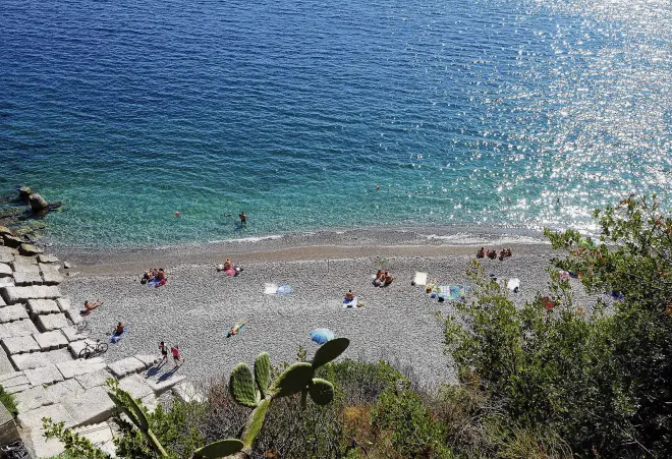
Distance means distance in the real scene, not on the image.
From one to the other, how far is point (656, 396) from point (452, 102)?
39474 mm

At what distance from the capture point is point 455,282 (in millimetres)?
28667

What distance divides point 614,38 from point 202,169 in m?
42.7

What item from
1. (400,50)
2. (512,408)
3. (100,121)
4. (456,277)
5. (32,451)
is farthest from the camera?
(400,50)

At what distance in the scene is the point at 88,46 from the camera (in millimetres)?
54731

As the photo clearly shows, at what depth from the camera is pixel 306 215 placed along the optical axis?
35552mm

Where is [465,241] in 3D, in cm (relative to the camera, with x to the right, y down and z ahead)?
(744, 70, 3358)

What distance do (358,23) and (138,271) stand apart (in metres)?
41.5

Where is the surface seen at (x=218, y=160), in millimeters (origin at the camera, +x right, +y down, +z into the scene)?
(-7858, -4634, 39633)

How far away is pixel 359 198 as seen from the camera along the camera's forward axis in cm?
3672

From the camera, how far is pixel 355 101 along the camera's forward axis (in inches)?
1819

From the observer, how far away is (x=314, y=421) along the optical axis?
11.6 metres

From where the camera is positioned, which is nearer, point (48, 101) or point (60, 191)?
point (60, 191)

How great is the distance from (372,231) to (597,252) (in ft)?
76.4

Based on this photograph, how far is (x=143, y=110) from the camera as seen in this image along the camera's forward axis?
4492 cm

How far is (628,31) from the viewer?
58.1 metres

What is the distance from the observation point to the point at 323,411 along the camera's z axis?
12.1 meters

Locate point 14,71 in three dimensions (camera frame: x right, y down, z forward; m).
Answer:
(-26.50, -13.03, 49.30)

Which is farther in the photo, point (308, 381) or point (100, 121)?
point (100, 121)

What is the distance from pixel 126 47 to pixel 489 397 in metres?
52.4

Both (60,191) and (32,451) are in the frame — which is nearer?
(32,451)

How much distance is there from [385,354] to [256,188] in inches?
682

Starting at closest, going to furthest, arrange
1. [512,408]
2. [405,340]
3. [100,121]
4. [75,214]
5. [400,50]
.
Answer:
[512,408]
[405,340]
[75,214]
[100,121]
[400,50]
